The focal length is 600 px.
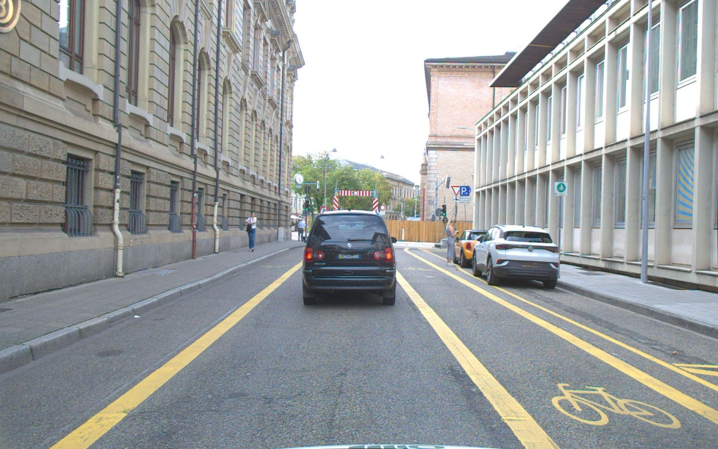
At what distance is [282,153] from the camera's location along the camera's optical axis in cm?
4667

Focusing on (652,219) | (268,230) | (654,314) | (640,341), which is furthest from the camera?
(268,230)

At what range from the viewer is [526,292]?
14.6 m

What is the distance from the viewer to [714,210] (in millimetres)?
15053

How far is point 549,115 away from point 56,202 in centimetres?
2286

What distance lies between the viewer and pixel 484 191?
4240 centimetres

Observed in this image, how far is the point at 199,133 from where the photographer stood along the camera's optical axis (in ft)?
78.9

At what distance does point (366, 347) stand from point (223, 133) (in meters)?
22.7

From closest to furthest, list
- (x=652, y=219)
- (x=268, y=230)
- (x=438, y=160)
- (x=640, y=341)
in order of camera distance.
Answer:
(x=640, y=341) < (x=652, y=219) < (x=268, y=230) < (x=438, y=160)

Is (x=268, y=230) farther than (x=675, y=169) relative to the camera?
Yes

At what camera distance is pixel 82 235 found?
41.8ft

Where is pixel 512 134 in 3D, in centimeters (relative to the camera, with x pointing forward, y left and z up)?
(3466, -848, 472)

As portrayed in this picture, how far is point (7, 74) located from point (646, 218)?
15.9 metres

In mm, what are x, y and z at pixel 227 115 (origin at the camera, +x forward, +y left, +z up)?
(28493, 6467, 4750)

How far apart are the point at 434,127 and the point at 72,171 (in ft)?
176

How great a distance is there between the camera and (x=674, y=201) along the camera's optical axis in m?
17.0

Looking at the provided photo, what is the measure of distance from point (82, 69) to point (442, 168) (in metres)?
52.5

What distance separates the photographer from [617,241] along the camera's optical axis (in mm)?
20517

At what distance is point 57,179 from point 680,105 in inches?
618

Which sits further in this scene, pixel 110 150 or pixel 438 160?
pixel 438 160

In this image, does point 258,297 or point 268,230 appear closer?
point 258,297

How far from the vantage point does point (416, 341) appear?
780 centimetres

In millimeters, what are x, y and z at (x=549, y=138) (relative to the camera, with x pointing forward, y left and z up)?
(28534, -8746, 3724)
